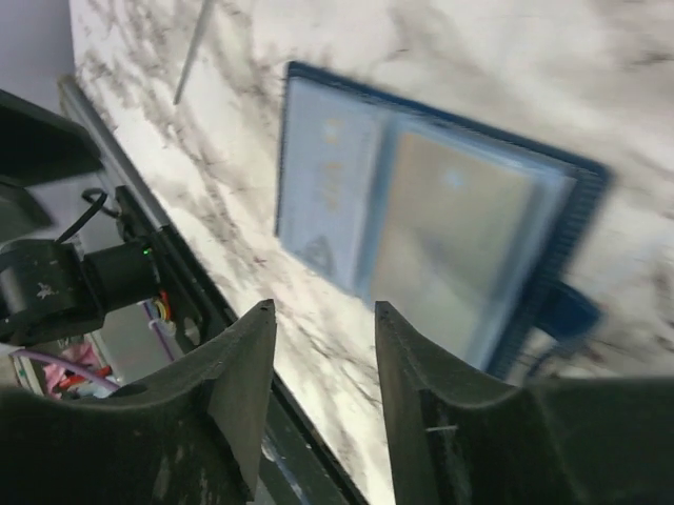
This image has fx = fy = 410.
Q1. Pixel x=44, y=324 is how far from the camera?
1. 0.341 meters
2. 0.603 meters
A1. 1

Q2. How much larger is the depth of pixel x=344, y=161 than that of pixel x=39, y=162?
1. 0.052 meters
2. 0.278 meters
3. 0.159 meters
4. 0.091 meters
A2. 1

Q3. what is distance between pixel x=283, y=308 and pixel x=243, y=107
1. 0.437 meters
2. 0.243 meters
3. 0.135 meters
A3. 3

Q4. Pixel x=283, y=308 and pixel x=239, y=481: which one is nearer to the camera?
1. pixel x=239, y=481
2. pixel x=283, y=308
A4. 1

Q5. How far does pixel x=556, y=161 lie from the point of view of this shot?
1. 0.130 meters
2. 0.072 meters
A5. 1

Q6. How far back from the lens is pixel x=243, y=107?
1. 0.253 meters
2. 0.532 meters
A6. 1

